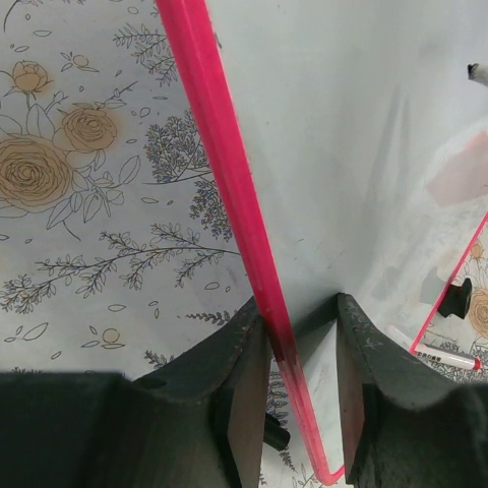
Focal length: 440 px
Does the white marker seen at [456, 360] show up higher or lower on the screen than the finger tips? lower
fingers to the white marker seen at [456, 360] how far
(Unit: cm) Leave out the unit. 20.4
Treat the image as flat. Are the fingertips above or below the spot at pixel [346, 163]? below
